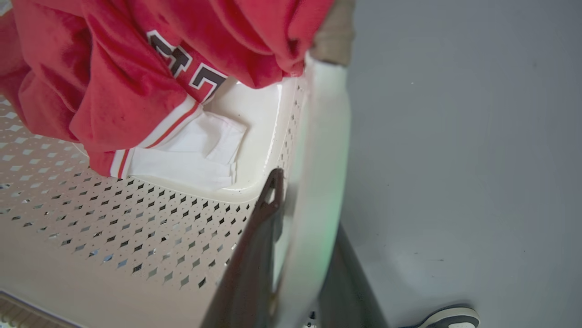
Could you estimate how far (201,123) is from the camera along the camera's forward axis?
22.0cm

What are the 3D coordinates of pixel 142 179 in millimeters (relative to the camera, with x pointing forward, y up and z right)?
(265, -21, -173)

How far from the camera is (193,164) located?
0.810 ft

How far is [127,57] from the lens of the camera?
6.48 inches

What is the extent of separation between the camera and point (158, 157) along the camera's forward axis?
250 mm

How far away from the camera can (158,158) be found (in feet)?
0.822

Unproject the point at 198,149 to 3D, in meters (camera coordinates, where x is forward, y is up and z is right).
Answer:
(0.236, 0.012, -0.095)

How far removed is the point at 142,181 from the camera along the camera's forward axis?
10.37 inches

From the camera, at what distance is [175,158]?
24.9 cm

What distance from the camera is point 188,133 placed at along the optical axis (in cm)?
22.3

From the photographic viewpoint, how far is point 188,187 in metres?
0.260
